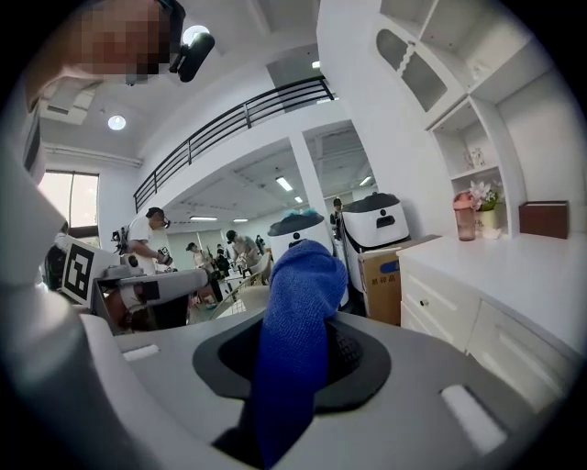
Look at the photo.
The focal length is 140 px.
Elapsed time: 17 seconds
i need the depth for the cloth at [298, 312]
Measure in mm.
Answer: about 84 mm
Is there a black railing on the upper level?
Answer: Yes, a black railing runs along the upper level.
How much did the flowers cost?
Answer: Can't tell from the photo.
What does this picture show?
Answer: A fisheye view of a bright white room with a blue cloth in front, white cabinets on the right, and people and equipment in the background.
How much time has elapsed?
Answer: 17 seconds
